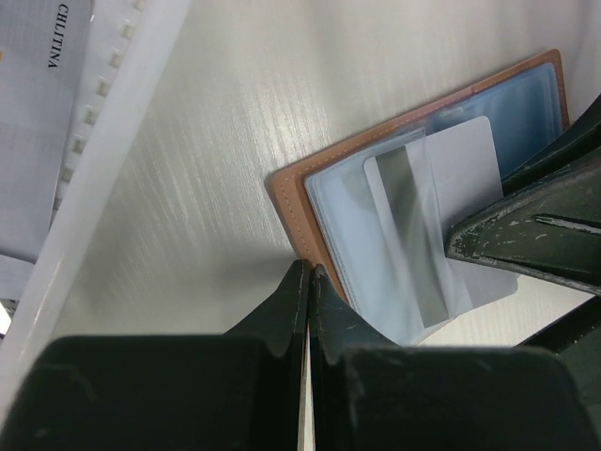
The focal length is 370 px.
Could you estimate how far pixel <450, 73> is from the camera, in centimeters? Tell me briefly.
16.3 centimeters, roughly.
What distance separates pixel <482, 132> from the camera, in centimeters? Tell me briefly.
Looks like 15.2 centimeters.
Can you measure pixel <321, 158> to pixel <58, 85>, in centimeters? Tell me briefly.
Around 8.8 centimeters.
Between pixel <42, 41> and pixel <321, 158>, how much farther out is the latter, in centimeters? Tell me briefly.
By about 3.9 centimeters.
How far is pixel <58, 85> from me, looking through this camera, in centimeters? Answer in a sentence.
It's about 10.7 centimeters away.
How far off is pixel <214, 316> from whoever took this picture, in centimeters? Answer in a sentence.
I'd say 14.1 centimeters.
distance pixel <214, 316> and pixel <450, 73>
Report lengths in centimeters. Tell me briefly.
approx 14.5 centimeters
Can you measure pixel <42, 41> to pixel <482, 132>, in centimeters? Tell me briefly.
Around 15.8 centimeters.
